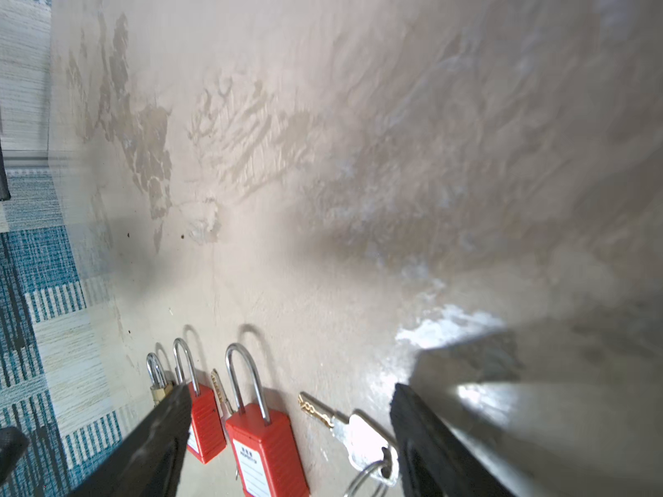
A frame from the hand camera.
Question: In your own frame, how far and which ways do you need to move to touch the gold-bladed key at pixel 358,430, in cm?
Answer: 3.0 to the right, 3.3 down, 1.2 forward

